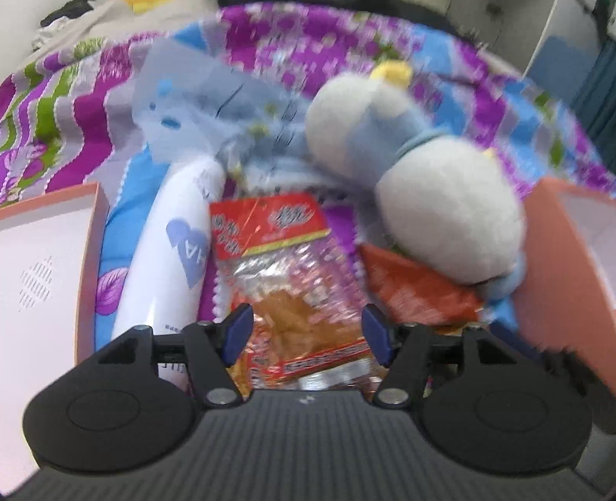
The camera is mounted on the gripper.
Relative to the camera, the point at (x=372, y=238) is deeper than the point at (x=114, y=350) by 7.7 in.
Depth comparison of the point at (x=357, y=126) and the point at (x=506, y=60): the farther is the point at (x=506, y=60).
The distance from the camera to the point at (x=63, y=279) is 7.9 in.
